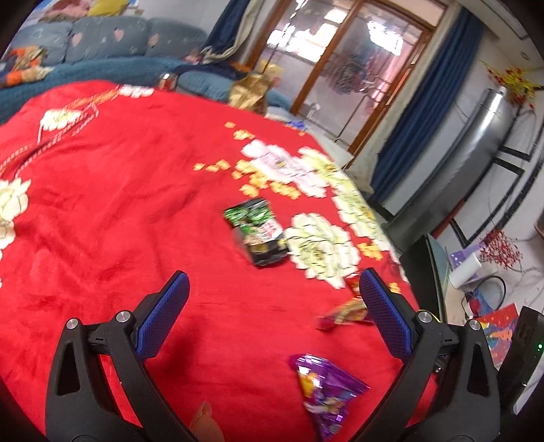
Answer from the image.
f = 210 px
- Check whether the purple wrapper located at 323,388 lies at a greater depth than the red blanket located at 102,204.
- No.
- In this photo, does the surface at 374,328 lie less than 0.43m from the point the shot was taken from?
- Yes.
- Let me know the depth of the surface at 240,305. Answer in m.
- The camera is 0.157m from the surface at 240,305.
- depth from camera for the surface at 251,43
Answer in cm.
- I'd estimate 185.6cm.
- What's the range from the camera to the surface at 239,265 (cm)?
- Around 18.5cm.
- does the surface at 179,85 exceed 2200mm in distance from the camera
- No.
